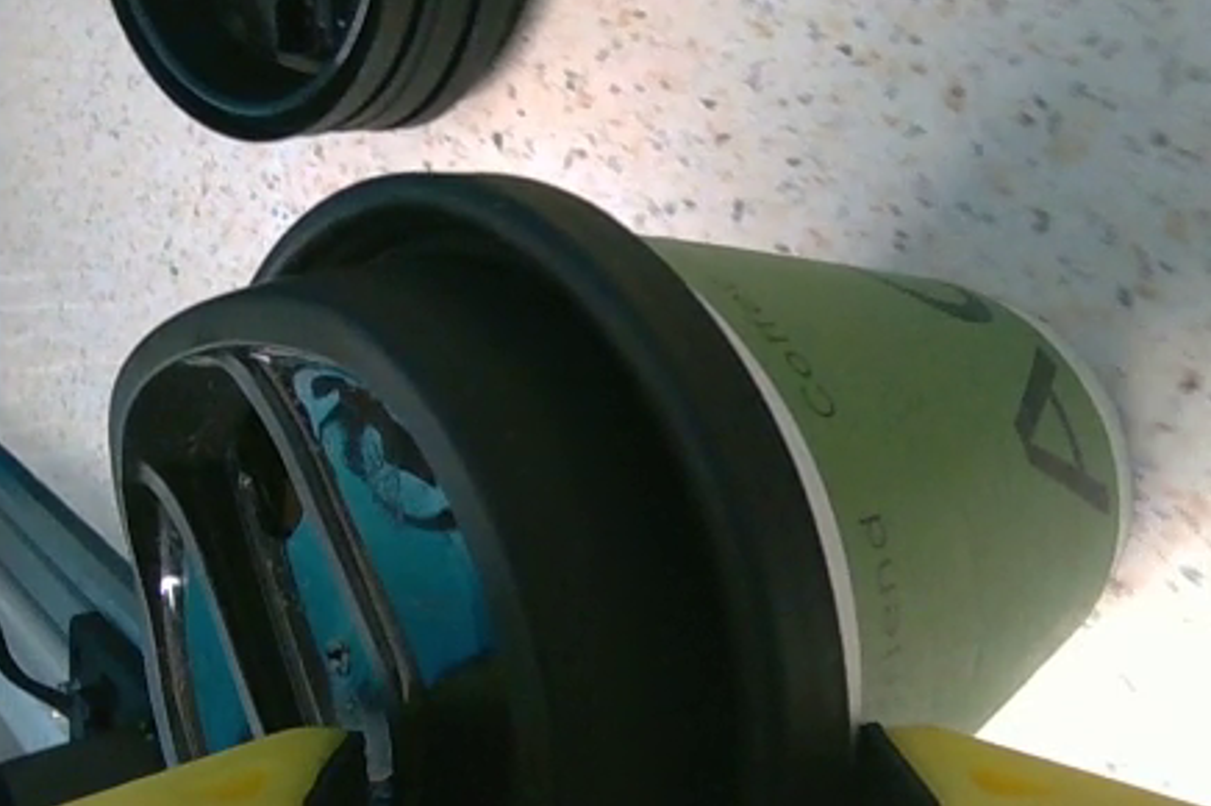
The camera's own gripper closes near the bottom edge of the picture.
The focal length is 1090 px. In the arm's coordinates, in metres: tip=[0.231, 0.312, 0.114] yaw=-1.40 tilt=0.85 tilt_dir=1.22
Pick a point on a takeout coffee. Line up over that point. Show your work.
Takeout coffee: pixel (623, 621)
Where the gripper would land: (614, 782)
Gap right in the image ≈ 0.010 m
Gap up in the image ≈ 0.019 m
Image right, in the arm's axes = (cos(yaw), sin(yaw)) = (cos(-1.40), sin(-1.40)) = (0.170, -0.985)
Image up, in the arm's axes = (-sin(yaw), cos(yaw)) = (0.985, 0.170)
Move = gap right × image right + gap up × image up = 0.010 × (0.170, -0.985) + 0.019 × (0.985, 0.170) = (0.020, -0.007) m
Goal = tip + move = (0.231, 0.312) + (0.020, -0.007) = (0.251, 0.305) m
Distance to move = √(0.020² + (-0.007)²) = 0.021 m
Lined up already (within 0.02 m)? 0.021 ≥ 0.02, so no
